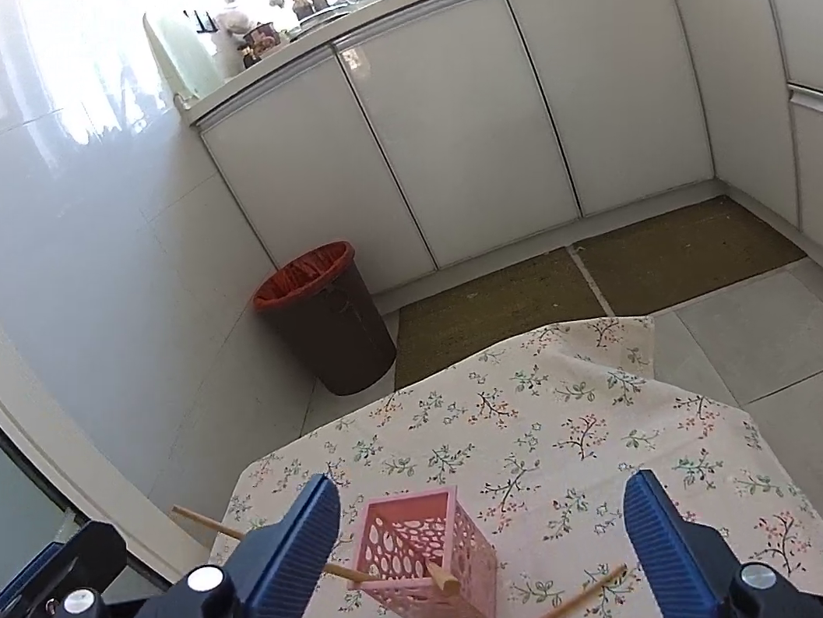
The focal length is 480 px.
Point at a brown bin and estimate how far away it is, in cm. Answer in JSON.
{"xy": [316, 300], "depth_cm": 94.2}
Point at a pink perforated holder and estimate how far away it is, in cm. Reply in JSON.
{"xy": [415, 528], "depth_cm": 36.0}
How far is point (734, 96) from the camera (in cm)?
83.9
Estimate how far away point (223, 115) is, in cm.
91.7
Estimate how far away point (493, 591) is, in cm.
34.9
